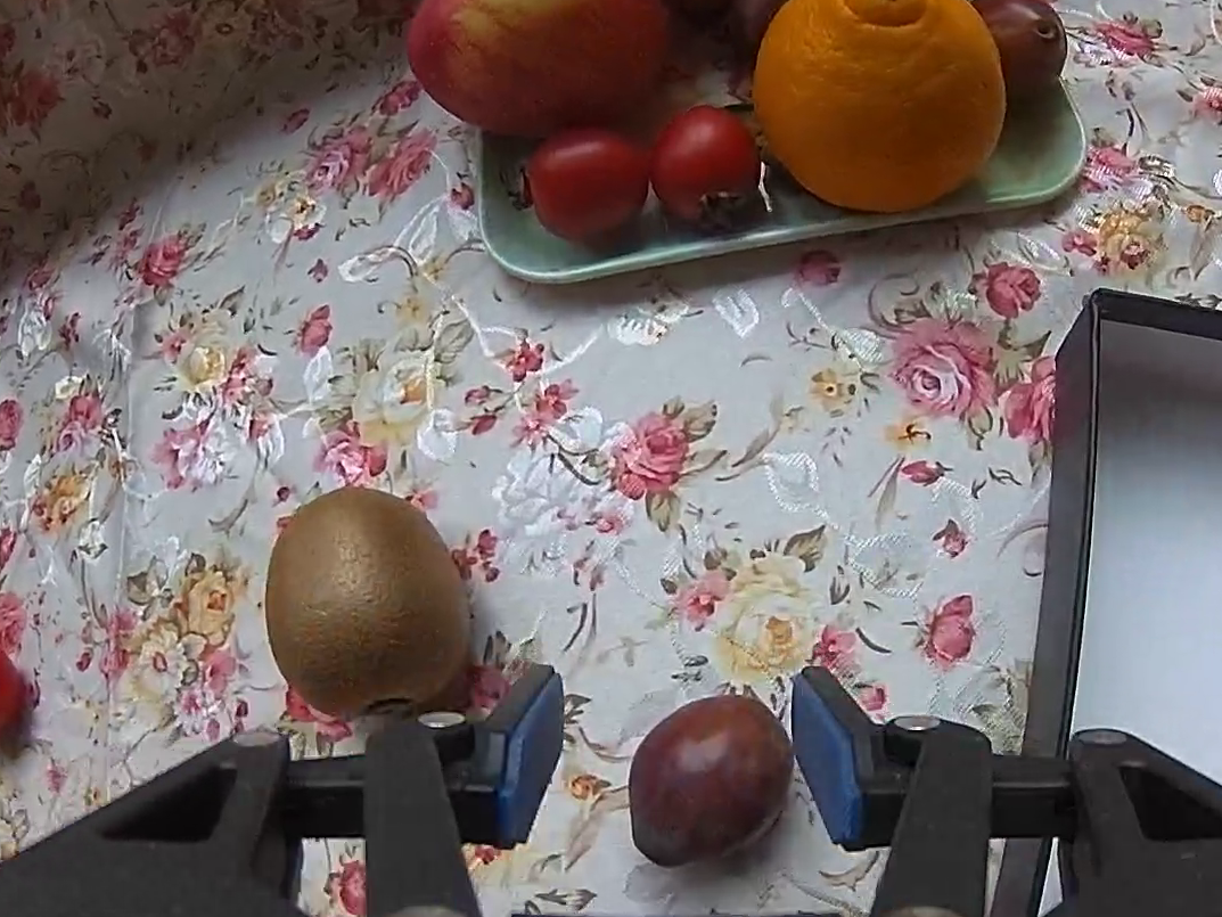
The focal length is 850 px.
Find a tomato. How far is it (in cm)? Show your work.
Pixel: (590, 179)
Edge pixels: (527, 185), (648, 185)
Span in the image = 648 - 527 = 121 px
Physical span ≈ 3.4 cm
Distance = focal length · physical span / span in the image = 850 · 3.4 / 121 = 23.9 cm
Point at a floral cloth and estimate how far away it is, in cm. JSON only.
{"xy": [116, 256], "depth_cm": 28.1}
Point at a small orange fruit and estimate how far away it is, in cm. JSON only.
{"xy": [875, 76], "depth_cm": 18.0}
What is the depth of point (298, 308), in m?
0.256
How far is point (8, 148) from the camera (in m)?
0.258
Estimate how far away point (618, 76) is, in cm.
21.6
